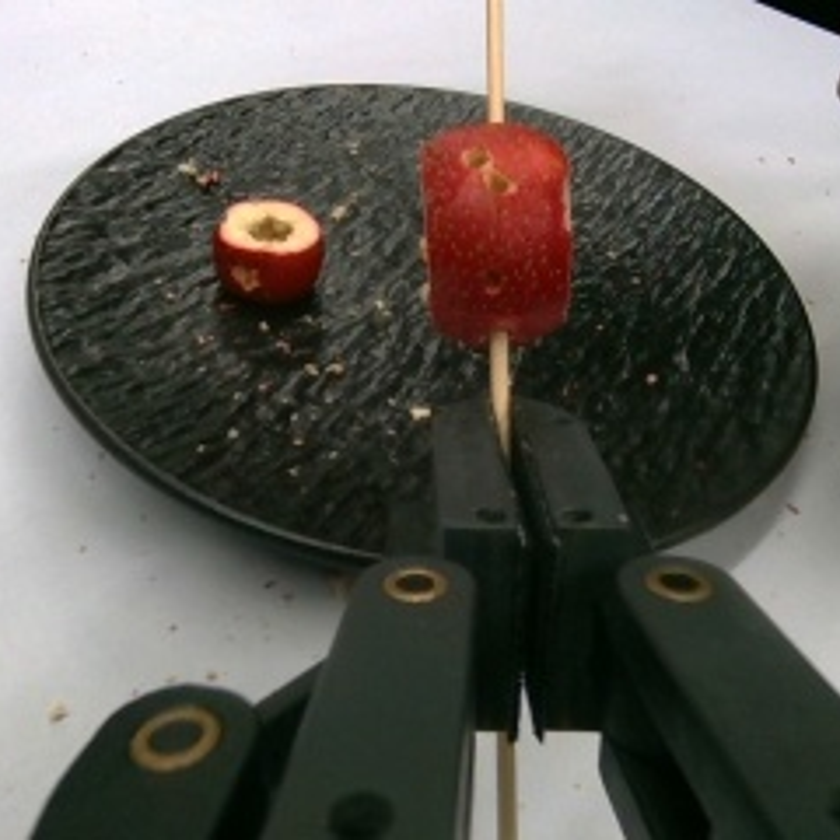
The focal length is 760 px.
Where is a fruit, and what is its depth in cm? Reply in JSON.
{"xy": [267, 236], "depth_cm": 20.7}
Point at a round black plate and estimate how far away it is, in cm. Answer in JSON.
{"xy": [257, 404], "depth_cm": 17.6}
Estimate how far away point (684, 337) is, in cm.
21.3
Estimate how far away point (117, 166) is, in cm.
22.3
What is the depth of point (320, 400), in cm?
18.2
